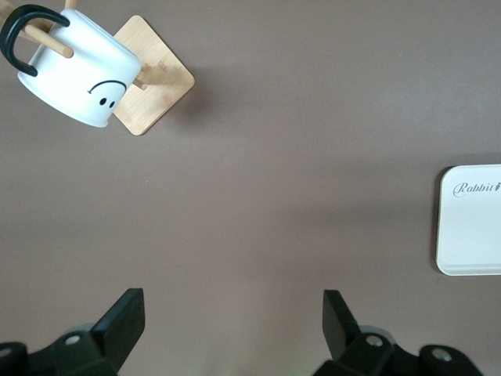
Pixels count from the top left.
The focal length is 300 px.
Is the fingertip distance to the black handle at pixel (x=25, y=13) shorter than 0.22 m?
no
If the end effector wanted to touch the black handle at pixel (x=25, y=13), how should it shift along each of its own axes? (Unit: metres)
0.185 m to the left; 0.205 m up; 0.113 m forward
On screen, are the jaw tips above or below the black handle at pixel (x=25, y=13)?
below
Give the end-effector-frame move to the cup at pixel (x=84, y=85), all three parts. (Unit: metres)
0.160 m to the left; 0.156 m up; 0.152 m forward
